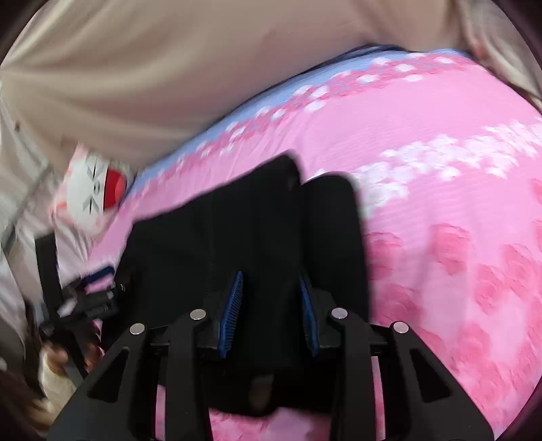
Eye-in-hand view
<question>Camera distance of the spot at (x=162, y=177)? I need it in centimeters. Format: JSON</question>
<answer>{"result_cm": 44.4}</answer>
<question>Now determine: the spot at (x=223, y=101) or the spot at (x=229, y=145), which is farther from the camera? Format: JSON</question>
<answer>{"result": "spot at (x=223, y=101)"}</answer>
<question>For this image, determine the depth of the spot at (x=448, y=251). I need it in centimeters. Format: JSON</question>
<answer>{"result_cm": 7.9}</answer>
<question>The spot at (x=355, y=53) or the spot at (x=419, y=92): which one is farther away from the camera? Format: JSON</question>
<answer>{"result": "spot at (x=355, y=53)"}</answer>
